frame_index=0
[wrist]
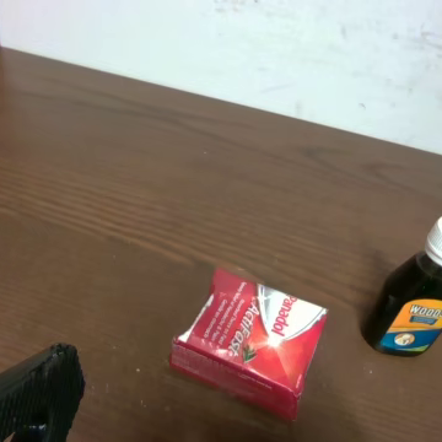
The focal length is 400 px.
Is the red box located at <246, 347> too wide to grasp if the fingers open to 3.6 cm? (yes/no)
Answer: yes
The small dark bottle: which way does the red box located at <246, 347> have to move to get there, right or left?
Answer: right
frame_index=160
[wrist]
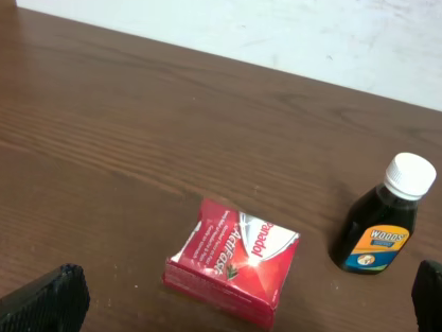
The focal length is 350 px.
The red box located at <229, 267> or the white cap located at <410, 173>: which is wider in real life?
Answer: red box
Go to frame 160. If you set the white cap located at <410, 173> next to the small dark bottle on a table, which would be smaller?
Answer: white cap
